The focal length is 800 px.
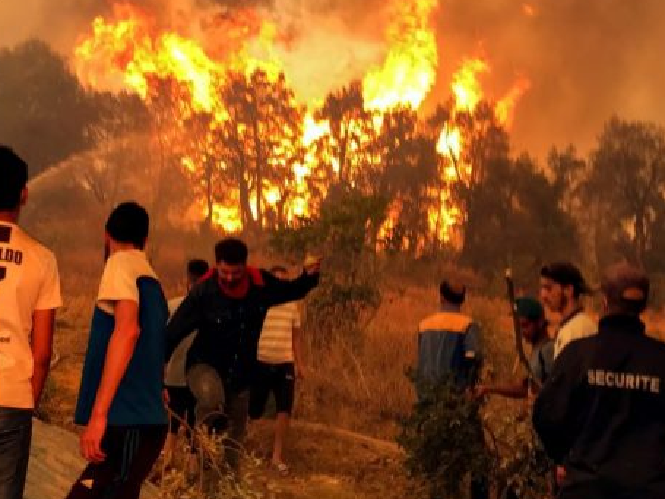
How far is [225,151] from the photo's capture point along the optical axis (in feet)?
133

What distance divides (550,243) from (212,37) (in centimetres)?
1895

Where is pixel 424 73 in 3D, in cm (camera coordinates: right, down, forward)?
(452, -867, 3944)

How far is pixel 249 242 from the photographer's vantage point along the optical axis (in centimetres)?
3848

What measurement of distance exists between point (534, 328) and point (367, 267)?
1076 centimetres

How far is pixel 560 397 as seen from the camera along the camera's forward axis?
3.68m

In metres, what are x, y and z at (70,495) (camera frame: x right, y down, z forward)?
(-1.16, 1.08, 3.50)

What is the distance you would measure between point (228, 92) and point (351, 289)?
27488mm

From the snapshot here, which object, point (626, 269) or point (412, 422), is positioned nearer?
point (626, 269)

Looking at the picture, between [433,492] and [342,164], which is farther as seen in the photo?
[342,164]

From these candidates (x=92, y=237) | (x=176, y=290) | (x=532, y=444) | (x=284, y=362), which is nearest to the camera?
(x=532, y=444)

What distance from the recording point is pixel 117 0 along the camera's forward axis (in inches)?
1697

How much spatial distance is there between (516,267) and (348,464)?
25.8 metres

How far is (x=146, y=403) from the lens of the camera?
3.65 meters

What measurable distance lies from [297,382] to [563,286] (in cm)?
606

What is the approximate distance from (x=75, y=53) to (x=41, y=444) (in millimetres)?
47908

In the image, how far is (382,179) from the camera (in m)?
42.4

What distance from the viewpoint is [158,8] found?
4236 centimetres

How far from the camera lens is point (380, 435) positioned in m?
10.0

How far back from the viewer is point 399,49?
38915 mm

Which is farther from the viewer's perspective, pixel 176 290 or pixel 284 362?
pixel 176 290

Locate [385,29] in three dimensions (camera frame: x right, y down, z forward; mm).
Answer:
(2598, -10905, 39470)

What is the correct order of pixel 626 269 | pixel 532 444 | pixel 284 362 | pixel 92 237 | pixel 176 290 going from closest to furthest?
pixel 626 269
pixel 532 444
pixel 284 362
pixel 176 290
pixel 92 237
